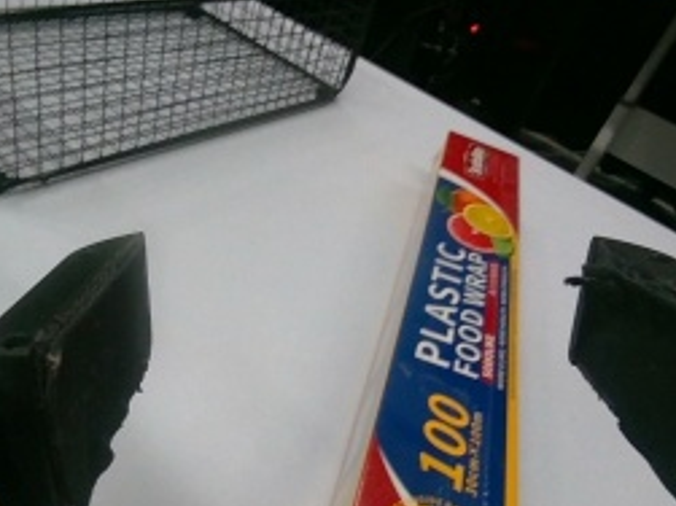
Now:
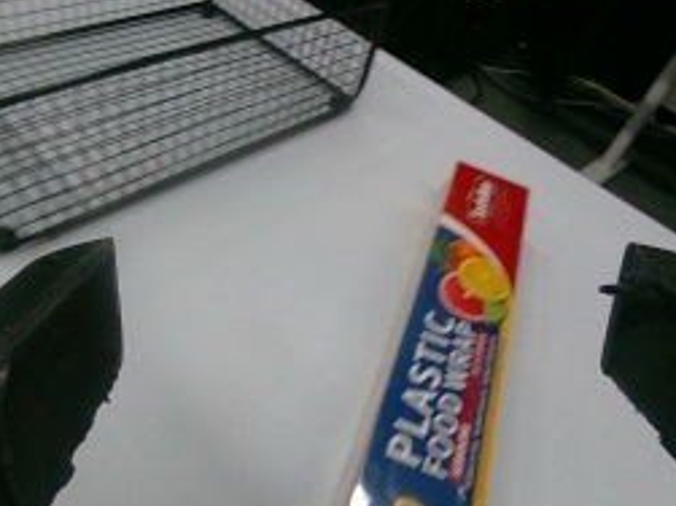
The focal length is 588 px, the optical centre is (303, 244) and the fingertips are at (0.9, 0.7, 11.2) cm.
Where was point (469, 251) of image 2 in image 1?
[471, 198]
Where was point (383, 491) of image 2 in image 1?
[416, 389]
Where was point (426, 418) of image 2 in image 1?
[451, 328]
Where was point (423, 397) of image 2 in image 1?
[445, 311]
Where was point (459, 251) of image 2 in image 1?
[461, 198]
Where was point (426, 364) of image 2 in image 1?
[444, 284]
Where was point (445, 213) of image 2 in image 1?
[444, 168]
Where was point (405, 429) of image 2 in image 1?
[431, 336]
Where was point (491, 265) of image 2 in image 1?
[494, 210]
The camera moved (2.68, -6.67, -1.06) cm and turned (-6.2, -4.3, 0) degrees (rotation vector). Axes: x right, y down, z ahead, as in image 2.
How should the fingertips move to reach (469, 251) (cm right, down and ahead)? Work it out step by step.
Match in image 1: (471, 198)
Lens distortion: small
Without the rotation = (471, 198) rotated by (6.2, 4.3, 0) degrees = (523, 131)
Parallax in y = 131 − 251 = -120 px
Pixels from centre = 131 − 244 = -113 px
Depth = (focal length × move down − pixels from centre × move ahead) ÷ parallax = (588 × (-6.67) − (-113) × (-1.06)) ÷ (-120) = (-3921.96 − 119.78) ÷ (-120) = -4041.74 ÷ (-120) = 33.7 cm
Right of the camera = (x − centre x) × depth ÷ focal length = (469 − 303) × 33.7 ÷ 588 = 9.5 cm
Down from the camera = (y − centre y) × depth ÷ focal length = (251 − 244) × 33.7 ÷ 588 = 0.4 cm
From the fingertips = (right, down, depth) − fingertips = (9.5, 0.4, 33.7) − (0.9, 0.7, 11.2) = (8.6, -0.3, 22.5) cm
Between the fingers? no
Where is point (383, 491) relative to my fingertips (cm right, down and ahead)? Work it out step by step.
Match in image 1: (416, 389)
Lens distortion: small
Without the rotation = (416, 389) rotated by (6.2, 4.3, 0) degrees = (460, 325)
Parallax in y = 325 − 491 = -166 px
Pixels from centre = 325 − 244 = 81 px
Depth = (focal length × move down − pixels from centre × move ahead) ÷ parallax = (588 × (-6.67) − 81 × (-1.06)) ÷ (-166) = (-3921.96 − (-85.86)) ÷ (-166) = -3836.1 ÷ (-166) = 23.1 cm
Right of the camera = (x − centre x) × depth ÷ focal length = (383 − 303) × 23.1 ÷ 588 = 3.1 cm
Down from the camera = (y − centre y) × depth ÷ focal length = (491 − 244) × 23.1 ÷ 588 = 9.7 cm
From the fingertips = (right, down, depth) − fingertips = (3.1, 9.7, 23.1) − (0.9, 0.7, 11.2) = (2.2, 9.0, 11.9) cm
Between the fingers? no
